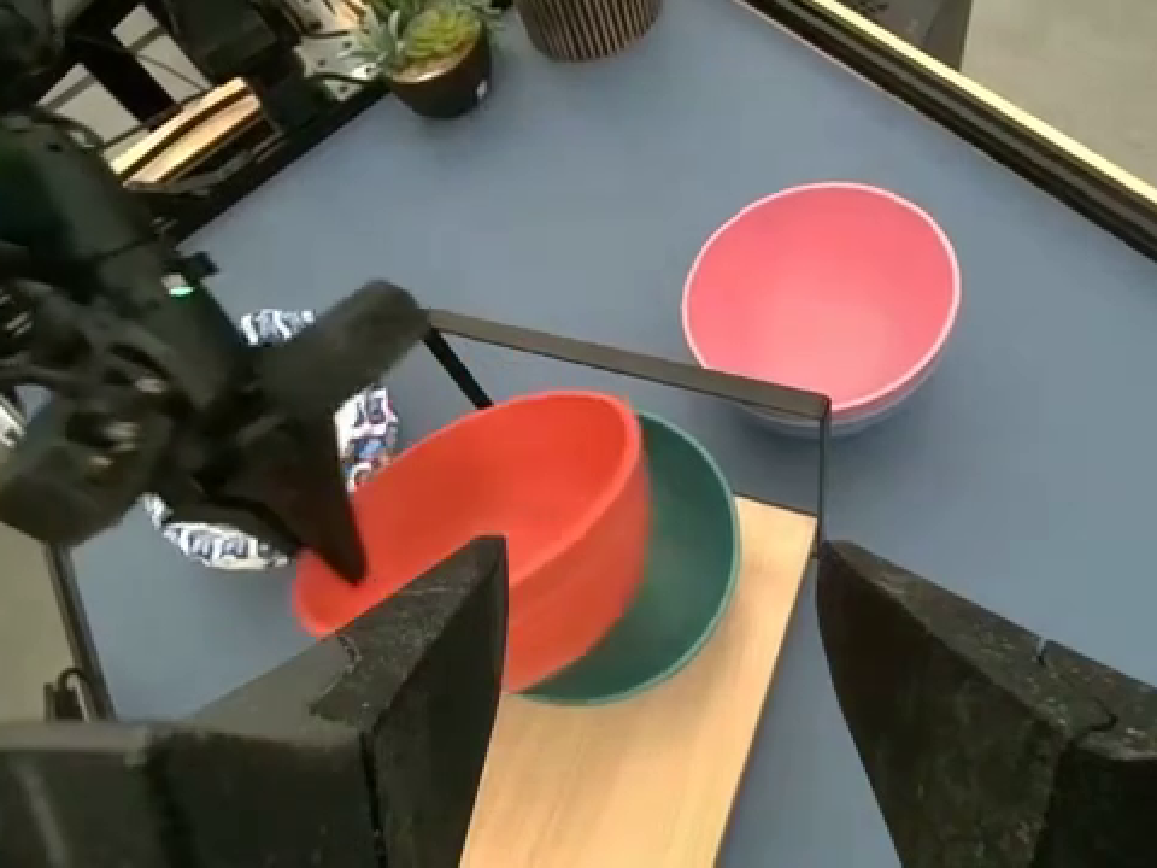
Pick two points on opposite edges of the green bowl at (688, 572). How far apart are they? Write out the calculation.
Physical size ≈ 12.4 cm
Opposite edges: (604, 701), (707, 452)
Apparent size = √((707 − 604)² + (701 − 452)²) = 269 px
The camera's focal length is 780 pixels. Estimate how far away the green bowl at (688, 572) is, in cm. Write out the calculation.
Distance = focal length × physical size / apparent size = 780 × 12.4 / 269 = 36.0 cm
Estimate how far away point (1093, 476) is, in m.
0.43
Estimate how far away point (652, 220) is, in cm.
58.8
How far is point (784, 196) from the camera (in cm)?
45.4
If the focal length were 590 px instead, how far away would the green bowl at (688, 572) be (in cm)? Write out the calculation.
Distance = focal length × physical size / apparent size = 590 × 12.4 / 269 = 27.2 cm
